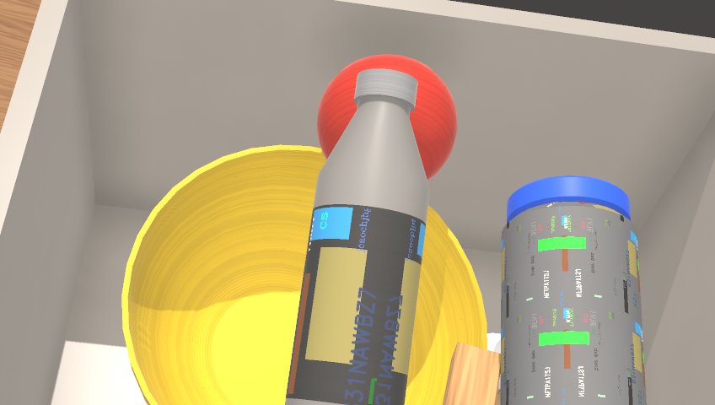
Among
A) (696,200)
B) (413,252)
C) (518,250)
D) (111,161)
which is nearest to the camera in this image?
(413,252)

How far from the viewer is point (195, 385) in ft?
1.942

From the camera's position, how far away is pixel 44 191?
554 mm

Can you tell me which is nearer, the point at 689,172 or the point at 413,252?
the point at 413,252

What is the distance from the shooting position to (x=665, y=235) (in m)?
0.697

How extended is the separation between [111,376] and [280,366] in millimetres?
122

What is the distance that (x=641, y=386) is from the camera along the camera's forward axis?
522 millimetres

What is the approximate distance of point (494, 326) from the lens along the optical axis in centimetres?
73.5

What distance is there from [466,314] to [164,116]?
0.739ft

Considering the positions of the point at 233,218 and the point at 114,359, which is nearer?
the point at 233,218

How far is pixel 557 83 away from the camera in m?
0.631

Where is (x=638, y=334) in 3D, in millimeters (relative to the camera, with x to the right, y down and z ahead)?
(140, 66, 534)

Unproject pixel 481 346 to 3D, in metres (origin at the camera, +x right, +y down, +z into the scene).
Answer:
(0.067, 0.078, 0.580)

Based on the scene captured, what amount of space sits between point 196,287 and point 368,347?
169 mm

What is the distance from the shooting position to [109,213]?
2.432 feet

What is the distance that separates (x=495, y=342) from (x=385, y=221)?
0.181 metres

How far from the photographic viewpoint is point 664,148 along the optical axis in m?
0.674
